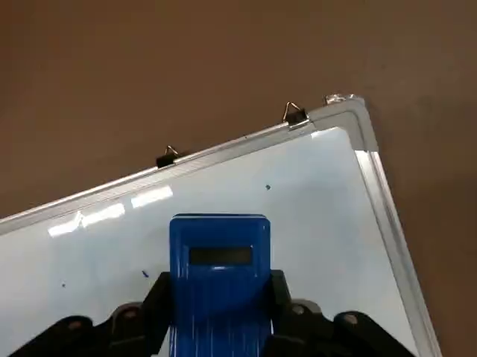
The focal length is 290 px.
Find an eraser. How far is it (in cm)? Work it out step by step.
Location: (218, 256)
Endpoints: (172, 285), (265, 285)
Span in the image = 265 - 172 = 93 px
Real span ~ 4.4 cm
Depth = focal length * real span / span in the image = 290 * 4.4 / 93 = 13.7 cm
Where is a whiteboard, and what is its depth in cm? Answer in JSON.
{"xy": [320, 187], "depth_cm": 24.3}
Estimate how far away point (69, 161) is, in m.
0.286
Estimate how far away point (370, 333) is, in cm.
9.1
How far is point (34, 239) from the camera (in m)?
0.287
